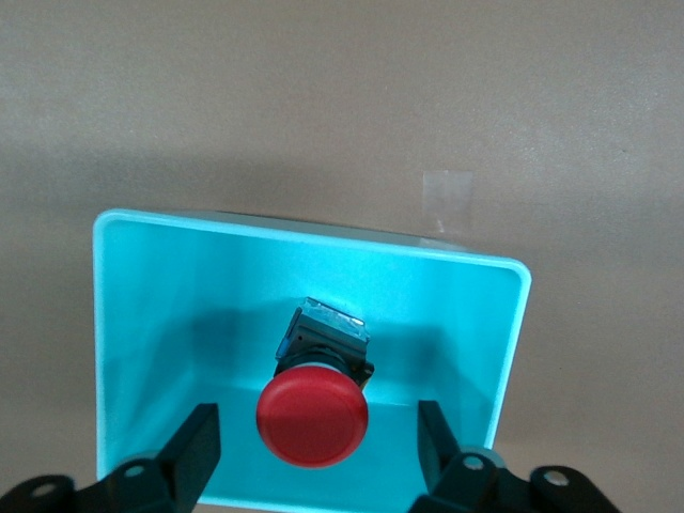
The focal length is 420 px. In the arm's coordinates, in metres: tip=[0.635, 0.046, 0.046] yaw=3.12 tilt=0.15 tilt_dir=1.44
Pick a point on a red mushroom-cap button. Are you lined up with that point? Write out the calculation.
Red mushroom-cap button: at (312, 420)
Where the gripper would land: (319, 417)
Offset right in the picture ≈ -0.002 m
Offset up in the picture ≈ 0.005 m
Picture right, in the arm's axes = (cos(yaw), sin(yaw)) = (cos(3.12), sin(3.12)) = (-1.000, 0.022)
Picture up, in the arm's axes = (-sin(yaw), cos(yaw)) = (-0.022, -1.000)
Move = offset right × picture right + offset up × picture up = -0.002 × (-1.000, 0.022) + 0.005 × (-0.022, -1.000) = (0.002, -0.005) m
New position = tip + move = (0.635, 0.046) + (0.002, -0.005) = (0.637, 0.041) m
Distance to move = √(0.002² + (-0.005)²) = 0.005 m
Lined up (within 0.02 m)? 0.005 < 0.02, so yes
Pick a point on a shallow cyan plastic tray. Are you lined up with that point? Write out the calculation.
Shallow cyan plastic tray: at (139, 320)
Where the gripper would land: (319, 417)
Offset right in the picture ≈ -0.072 m
Offset up in the picture ≈ 0.038 m
Picture right, in the arm's axes = (cos(yaw), sin(yaw)) = (cos(3.12), sin(3.12)) = (-1.000, 0.022)
Picture up, in the arm's axes = (-sin(yaw), cos(yaw)) = (-0.022, -1.000)
Move = offset right × picture right + offset up × picture up = -0.072 × (-1.000, 0.022) + 0.038 × (-0.022, -1.000) = (0.071, -0.040) m
New position = tip + move = (0.635, 0.046) + (0.071, -0.040) = (0.706, 0.006) m
Distance to move = √(0.071² + (-0.040)²) = 0.081 m
Lined up (within 0.02 m)? 0.081 ≥ 0.02, so no
